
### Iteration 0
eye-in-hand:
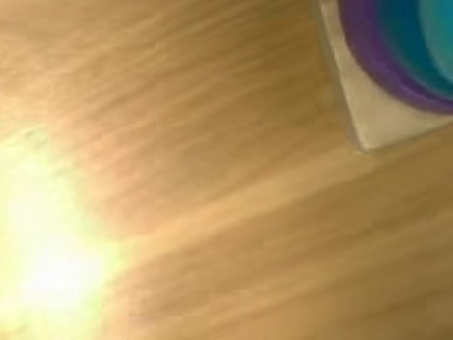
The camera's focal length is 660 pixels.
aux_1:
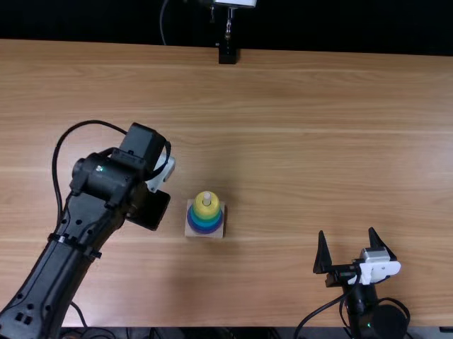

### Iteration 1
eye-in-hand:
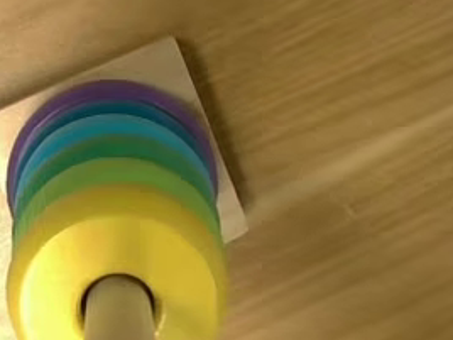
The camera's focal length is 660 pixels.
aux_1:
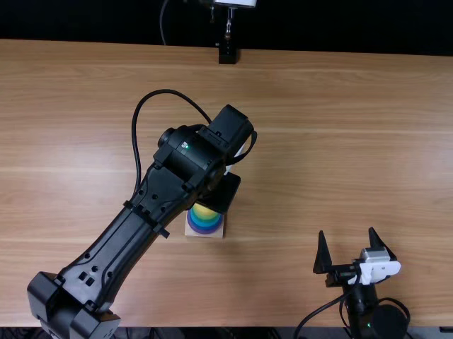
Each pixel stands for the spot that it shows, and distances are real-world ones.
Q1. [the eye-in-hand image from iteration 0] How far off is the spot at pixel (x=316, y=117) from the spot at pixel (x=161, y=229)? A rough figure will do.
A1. approx 7 centimetres

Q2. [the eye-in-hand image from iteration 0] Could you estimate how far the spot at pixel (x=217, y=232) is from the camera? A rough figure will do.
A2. 25 centimetres or so.

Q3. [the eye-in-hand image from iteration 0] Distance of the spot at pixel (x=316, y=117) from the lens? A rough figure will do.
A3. It's about 24 centimetres away.

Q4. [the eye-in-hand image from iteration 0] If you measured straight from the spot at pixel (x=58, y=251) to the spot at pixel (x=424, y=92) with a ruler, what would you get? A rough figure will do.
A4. Roughly 14 centimetres.

